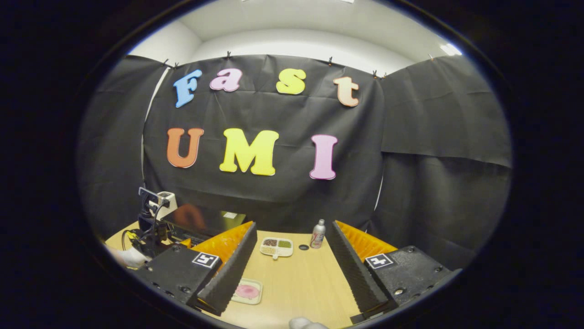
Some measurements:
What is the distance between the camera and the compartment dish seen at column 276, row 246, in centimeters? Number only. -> 60.6
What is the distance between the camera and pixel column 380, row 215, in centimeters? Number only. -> 73.7
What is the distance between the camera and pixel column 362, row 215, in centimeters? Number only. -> 84.4
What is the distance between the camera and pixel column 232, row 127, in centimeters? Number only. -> 79.5
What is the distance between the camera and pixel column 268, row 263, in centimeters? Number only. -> 49.1
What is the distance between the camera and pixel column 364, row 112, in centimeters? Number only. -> 80.9
